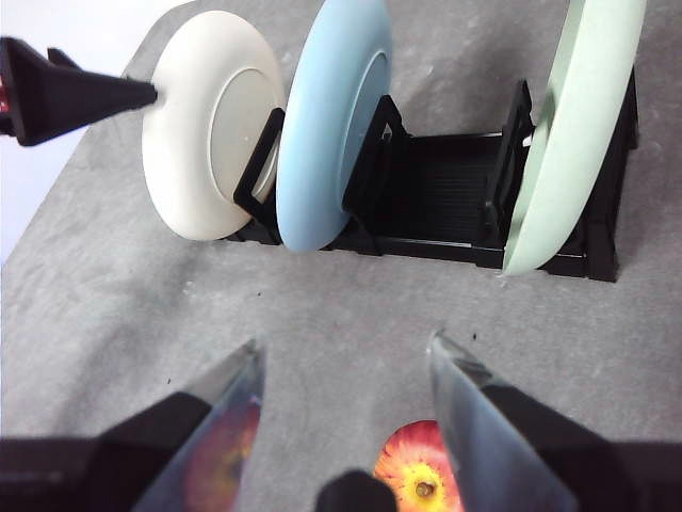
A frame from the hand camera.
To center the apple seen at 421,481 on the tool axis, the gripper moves 0.04 metres to the right and 0.14 metres down.
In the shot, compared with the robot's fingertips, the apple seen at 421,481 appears lower.
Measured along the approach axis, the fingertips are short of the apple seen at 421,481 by 0.08 metres.
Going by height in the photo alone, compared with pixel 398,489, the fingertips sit higher.
